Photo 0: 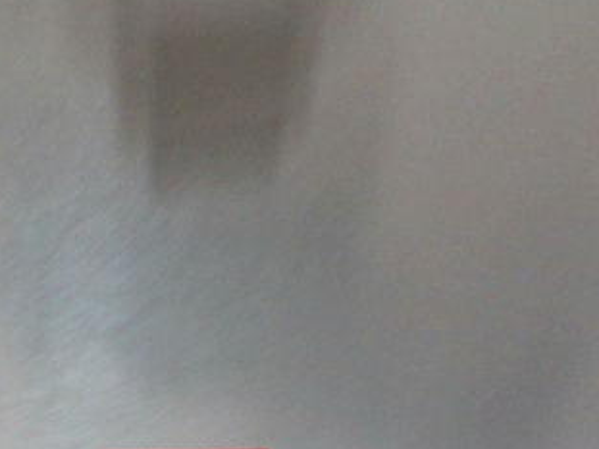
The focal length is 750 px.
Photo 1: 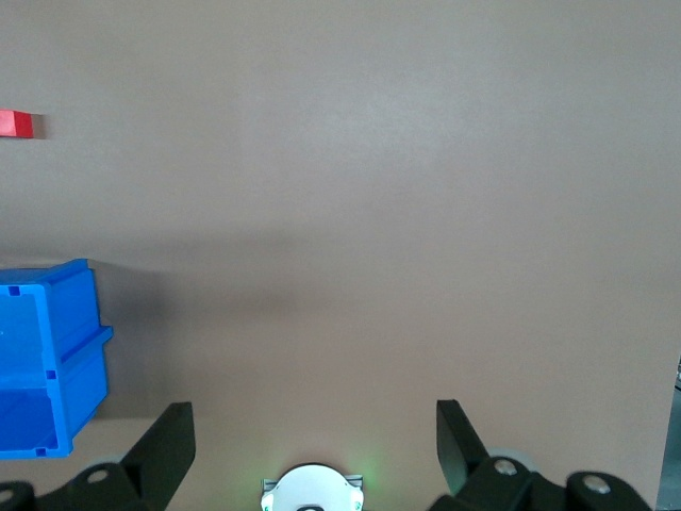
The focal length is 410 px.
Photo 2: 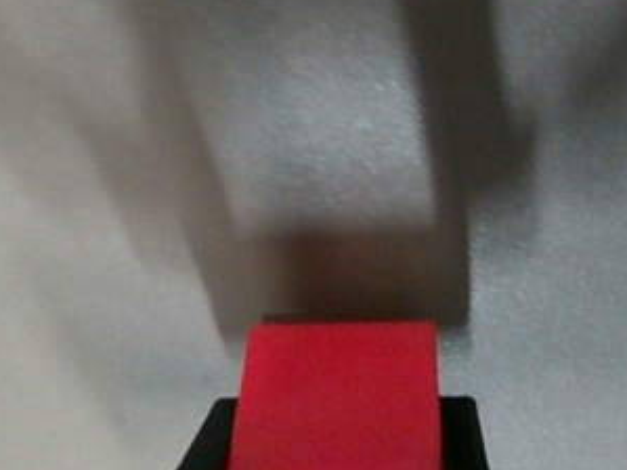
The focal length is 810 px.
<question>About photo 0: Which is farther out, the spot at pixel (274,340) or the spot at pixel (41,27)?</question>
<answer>the spot at pixel (274,340)</answer>
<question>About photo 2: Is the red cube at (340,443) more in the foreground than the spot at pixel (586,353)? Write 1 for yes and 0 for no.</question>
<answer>1</answer>
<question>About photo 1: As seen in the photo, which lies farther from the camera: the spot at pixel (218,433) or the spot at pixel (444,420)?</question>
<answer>the spot at pixel (218,433)</answer>
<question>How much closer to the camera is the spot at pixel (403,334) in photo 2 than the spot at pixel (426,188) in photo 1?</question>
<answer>49.8 cm</answer>
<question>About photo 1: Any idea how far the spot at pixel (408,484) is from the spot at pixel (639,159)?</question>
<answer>69.8 cm</answer>
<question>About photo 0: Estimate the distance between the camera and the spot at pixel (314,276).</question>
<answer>24.4 cm</answer>
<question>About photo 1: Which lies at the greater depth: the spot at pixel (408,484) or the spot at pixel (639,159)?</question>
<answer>the spot at pixel (408,484)</answer>
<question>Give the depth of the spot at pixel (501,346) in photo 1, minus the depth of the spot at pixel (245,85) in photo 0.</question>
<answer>51.2 cm</answer>
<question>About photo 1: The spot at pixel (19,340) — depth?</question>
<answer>67.1 cm</answer>
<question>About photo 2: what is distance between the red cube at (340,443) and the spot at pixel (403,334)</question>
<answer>2.5 cm</answer>
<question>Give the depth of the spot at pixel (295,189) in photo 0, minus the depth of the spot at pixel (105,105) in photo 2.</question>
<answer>8.7 cm</answer>
